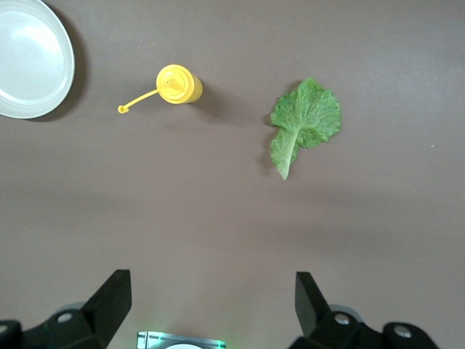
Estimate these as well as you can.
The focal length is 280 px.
To get the lettuce leaf seen at (305,121) out of the picture by the longest sideways route, do I slide it right or left?
(a) right
(b) left
(b) left

In a mirror-image copy of this photo, is the lettuce leaf seen at (305,121) to the left or right of the yellow squeeze bottle seen at (177,83)?
(a) right
(b) left
(b) left

